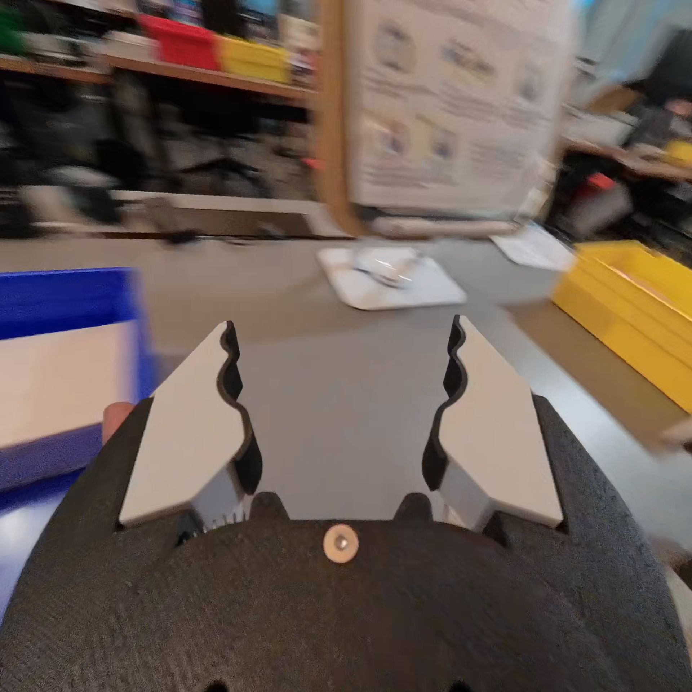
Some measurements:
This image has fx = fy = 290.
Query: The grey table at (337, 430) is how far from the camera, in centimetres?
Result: I'd estimate 30.2 cm.
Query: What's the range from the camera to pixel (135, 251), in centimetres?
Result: The camera is 43.4 cm from pixel (135, 251).
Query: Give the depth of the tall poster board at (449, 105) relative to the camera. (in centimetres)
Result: Somewhere near 31.2 cm.
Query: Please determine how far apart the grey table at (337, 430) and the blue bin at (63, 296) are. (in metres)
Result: About 0.275 m.
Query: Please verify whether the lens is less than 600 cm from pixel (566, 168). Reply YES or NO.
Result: YES
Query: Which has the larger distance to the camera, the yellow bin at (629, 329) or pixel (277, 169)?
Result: My answer is pixel (277, 169).
